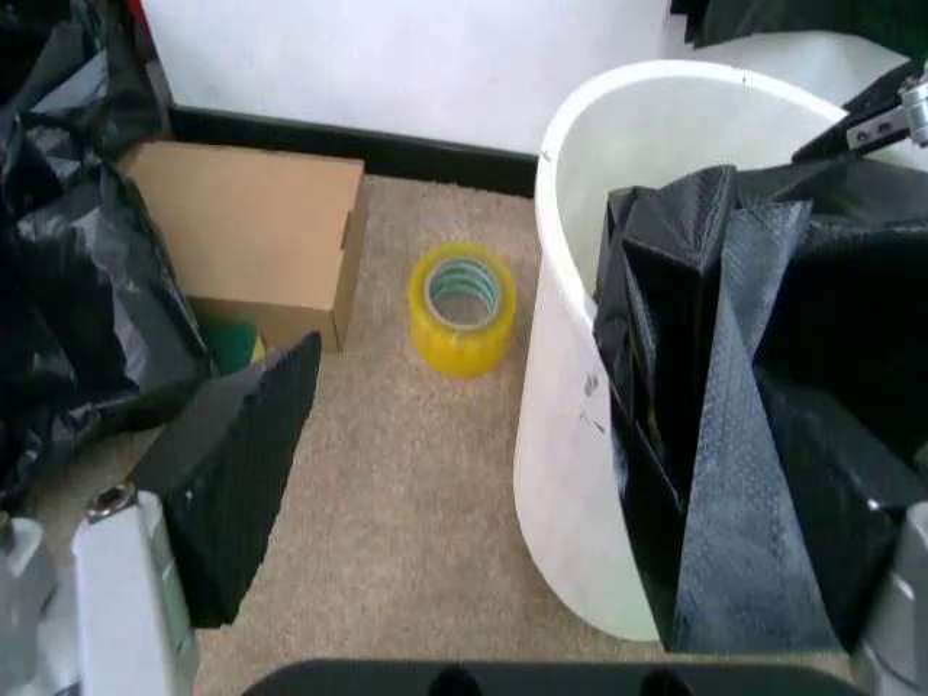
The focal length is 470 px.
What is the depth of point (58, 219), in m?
0.41
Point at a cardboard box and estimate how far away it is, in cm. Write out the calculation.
Pixel: (263, 228)
Opposite edges: (231, 318), (248, 149)
Apparent size = √((248 - 231)² + (318 - 149)²) = 170 px
Actual size ≈ 19.0 cm
Distance = focal length × actual size / apparent size = 470 × 19.0 / 170 = 52.5 cm
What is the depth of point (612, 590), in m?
0.36
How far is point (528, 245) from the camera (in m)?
0.64
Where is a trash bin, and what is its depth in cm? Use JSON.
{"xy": [645, 123], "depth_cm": 34.2}
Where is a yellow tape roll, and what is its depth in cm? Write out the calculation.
Pixel: (461, 267)
Opposite edges: (411, 309), (515, 309)
Apparent size = 515 - 411 = 104 px
Actual size ≈ 11.6 cm
Distance = focal length × actual size / apparent size = 470 × 11.6 / 104 = 52.4 cm
